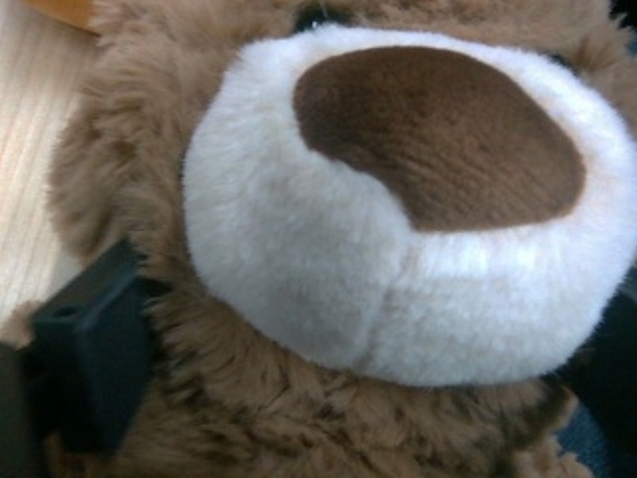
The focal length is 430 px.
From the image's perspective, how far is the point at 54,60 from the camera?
0.537ft

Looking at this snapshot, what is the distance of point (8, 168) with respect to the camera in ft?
0.49

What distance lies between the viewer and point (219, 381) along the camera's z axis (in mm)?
74

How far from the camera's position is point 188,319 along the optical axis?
0.08m

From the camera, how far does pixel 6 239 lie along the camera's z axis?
0.14 meters

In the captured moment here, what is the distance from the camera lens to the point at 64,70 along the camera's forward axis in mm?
163

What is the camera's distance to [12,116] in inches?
6.11
